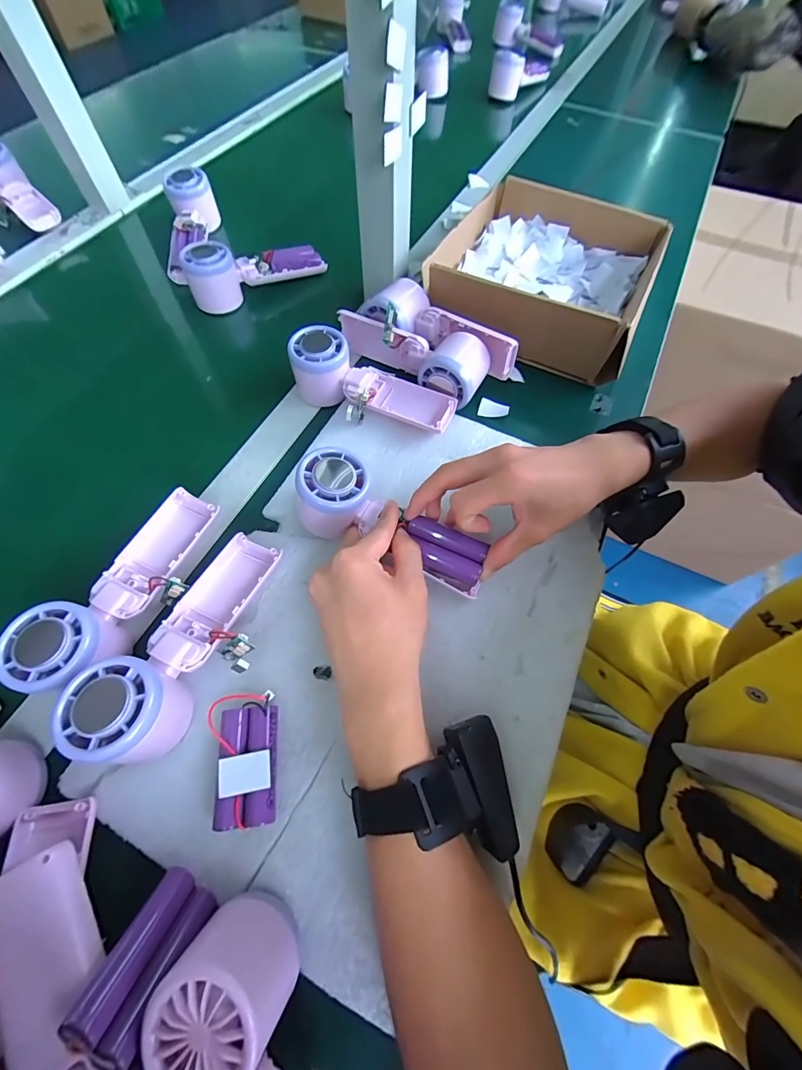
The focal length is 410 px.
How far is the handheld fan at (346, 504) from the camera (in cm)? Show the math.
Endpoints: (294, 478), (486, 555)
True size ≈ 16.4 cm
Apparent size = √((486 - 294)² + (555 - 478)²) = 207 px
Depth = focal length · true size / apparent size = 410 · 16.4 / 207 = 32.5 cm
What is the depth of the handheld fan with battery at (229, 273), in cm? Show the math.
Endpoints: (192, 297), (312, 246)
True size ≈ 15.5 cm
Apparent size = √((312 - 192)² + (297 - 246)²) = 130 px
Depth = focal length · true size / apparent size = 410 · 15.5 / 130 = 48.9 cm
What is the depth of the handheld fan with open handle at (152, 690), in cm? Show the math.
Endpoints: (57, 749), (281, 554)
True size ≈ 19.9 cm
Apparent size = √((281 - 57)² + (749 - 554)²) = 297 px
Depth = focal length · true size / apparent size = 410 · 19.9 / 297 = 27.5 cm
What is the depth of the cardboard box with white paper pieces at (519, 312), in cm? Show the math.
Endpoints: (426, 257), (634, 333)
True size ≈ 25.4 cm
Apparent size = √((634 - 426)² + (333 - 257)²) = 221 px
Depth = focal length · true size / apparent size = 410 · 25.4 / 221 = 47.1 cm
